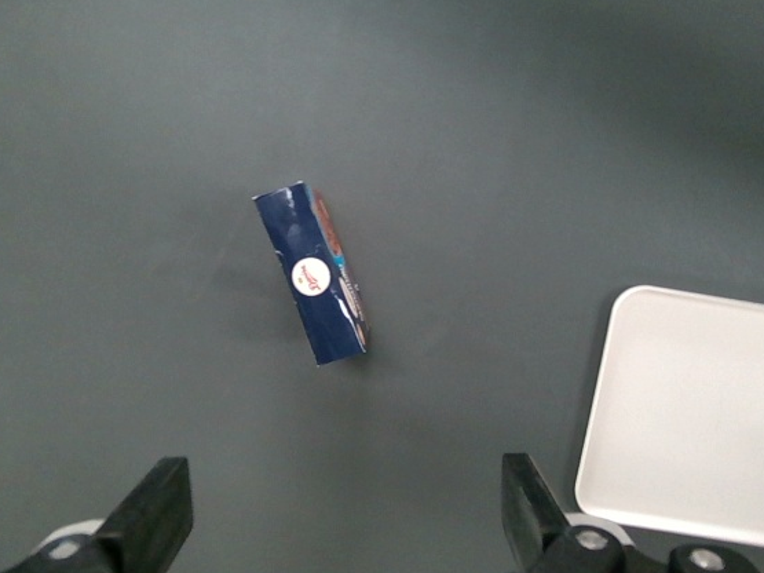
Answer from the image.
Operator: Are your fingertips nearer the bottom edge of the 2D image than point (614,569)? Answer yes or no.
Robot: No.
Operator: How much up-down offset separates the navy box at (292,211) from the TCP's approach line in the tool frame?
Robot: Up 6.5 cm.
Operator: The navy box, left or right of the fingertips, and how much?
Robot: Left 6.1 cm.
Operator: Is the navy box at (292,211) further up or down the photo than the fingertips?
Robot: Up.
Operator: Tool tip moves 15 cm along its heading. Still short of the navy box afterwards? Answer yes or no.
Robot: Yes.
